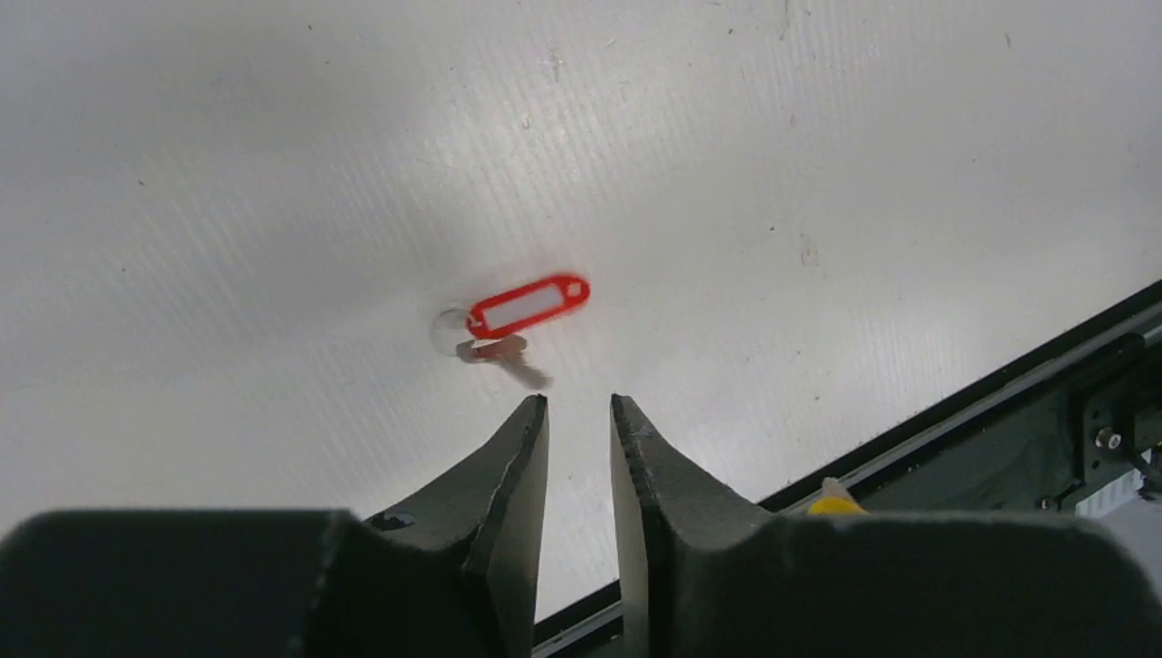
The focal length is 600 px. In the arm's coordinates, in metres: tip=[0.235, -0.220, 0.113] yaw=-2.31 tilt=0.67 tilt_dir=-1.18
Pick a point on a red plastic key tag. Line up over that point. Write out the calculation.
Red plastic key tag: pixel (535, 302)
Where the gripper would land: (512, 321)
Offset right in the image: about 0.009 m
Offset up in the image: about 0.007 m
Image right, in the arm's axes = (cos(yaw), sin(yaw)) = (cos(-2.31), sin(-2.31)) = (-0.674, -0.739)
Image up, in the arm's axes = (-sin(yaw), cos(yaw)) = (0.739, -0.674)
Move = offset right * image right + offset up * image up = 0.009 * (-0.674, -0.739) + 0.007 * (0.739, -0.674) = (-0.001, -0.011) m
Goal = tip + move = (0.235, -0.220) + (-0.001, -0.011) = (0.234, -0.231) m
Distance to move = sqrt((-0.001)^2 + (-0.011)^2) = 0.011 m
Lined up before the move (within 0.02 m)? 0.011 < 0.02, so yes
